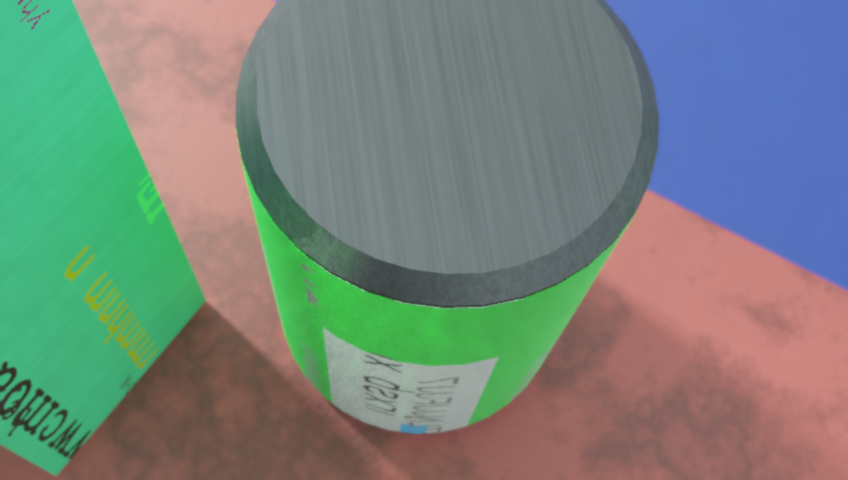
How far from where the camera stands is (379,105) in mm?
169

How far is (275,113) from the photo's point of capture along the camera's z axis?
0.17 metres

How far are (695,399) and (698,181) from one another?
3.149ft

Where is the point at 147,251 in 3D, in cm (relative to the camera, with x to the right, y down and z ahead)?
(-6.0, 0.2, 21.8)

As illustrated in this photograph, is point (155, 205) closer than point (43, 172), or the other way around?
point (43, 172)

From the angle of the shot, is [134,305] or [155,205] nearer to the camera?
[155,205]

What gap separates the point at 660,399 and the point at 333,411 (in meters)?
0.09

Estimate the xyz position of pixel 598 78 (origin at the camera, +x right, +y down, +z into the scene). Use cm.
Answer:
(3.0, -2.8, 17.4)

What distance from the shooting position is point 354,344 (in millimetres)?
193

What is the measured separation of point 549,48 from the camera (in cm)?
17.5

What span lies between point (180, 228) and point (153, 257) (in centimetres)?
5.5

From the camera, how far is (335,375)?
22.5cm

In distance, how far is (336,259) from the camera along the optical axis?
0.16m

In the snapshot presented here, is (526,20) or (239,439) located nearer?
(526,20)

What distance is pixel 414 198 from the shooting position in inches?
6.41

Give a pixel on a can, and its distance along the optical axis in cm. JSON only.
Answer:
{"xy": [439, 189], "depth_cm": 16.4}

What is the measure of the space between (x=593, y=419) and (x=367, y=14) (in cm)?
13.4

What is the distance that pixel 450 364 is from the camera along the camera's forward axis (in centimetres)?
19.3
